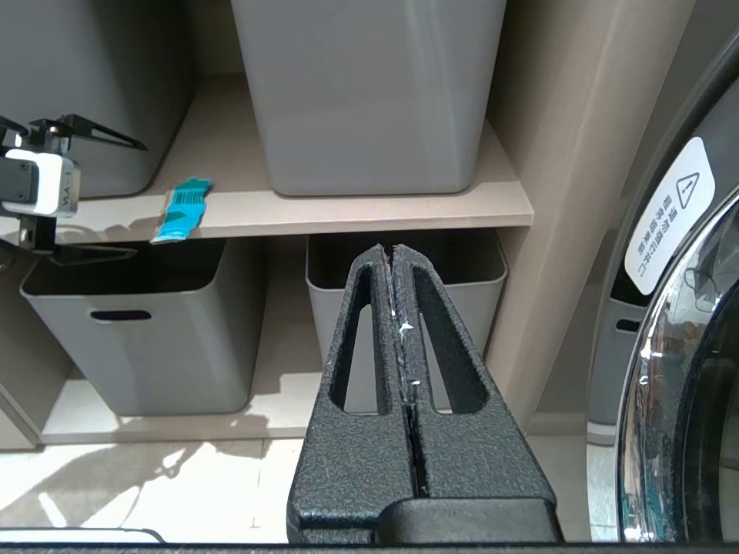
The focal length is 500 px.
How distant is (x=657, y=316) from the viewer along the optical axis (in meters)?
0.327

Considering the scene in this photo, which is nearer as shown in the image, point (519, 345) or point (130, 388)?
point (519, 345)

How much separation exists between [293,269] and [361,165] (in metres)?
0.551

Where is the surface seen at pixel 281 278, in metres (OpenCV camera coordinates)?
(-0.187, 0.002, 1.049)

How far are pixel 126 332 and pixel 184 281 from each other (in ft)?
0.795

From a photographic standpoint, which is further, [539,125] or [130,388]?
[130,388]

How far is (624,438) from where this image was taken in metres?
0.361

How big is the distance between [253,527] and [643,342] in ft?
2.119

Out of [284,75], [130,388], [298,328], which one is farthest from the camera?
[298,328]

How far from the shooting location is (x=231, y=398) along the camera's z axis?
2.664 ft

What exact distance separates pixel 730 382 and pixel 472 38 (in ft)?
1.116

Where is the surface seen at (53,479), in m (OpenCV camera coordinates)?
(-0.524, 0.336, 0.797)

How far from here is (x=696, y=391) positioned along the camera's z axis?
33.0 cm

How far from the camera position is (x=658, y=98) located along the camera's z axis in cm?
40.5

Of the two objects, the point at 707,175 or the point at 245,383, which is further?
the point at 245,383

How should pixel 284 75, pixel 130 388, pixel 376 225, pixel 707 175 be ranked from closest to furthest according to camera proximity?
pixel 707 175 < pixel 284 75 < pixel 376 225 < pixel 130 388

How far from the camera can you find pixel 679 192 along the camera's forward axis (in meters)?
0.309

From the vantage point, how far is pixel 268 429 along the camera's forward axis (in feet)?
2.755

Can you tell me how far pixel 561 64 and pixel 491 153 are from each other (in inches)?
6.89

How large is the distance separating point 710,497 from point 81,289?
2.606ft

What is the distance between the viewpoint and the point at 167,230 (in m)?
0.539

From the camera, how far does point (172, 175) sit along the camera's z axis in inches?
24.37

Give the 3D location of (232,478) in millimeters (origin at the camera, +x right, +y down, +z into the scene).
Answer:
(-224, 330, 804)
